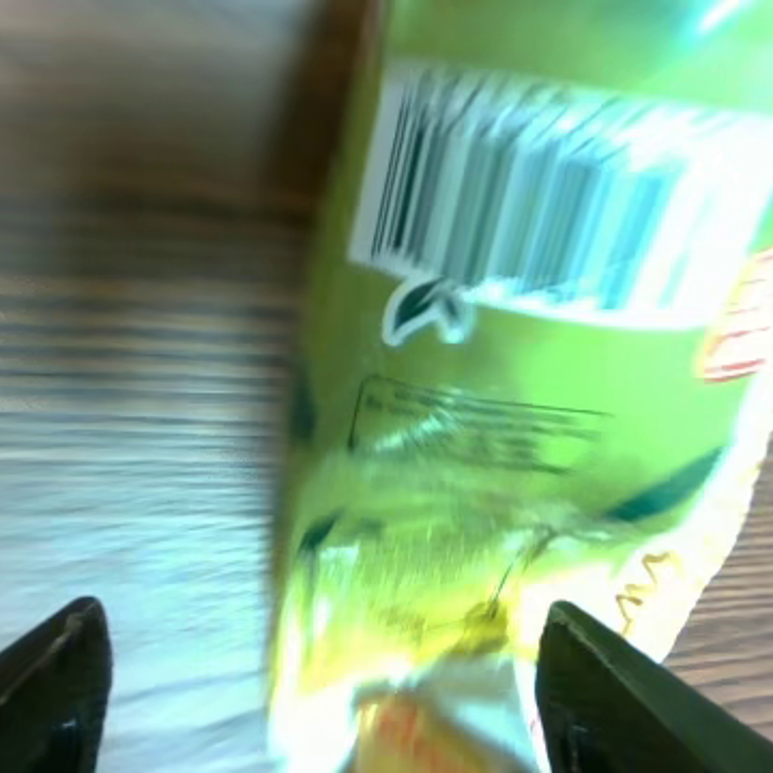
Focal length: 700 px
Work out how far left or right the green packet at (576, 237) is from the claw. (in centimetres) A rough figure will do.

Close to 3 centimetres to the right.

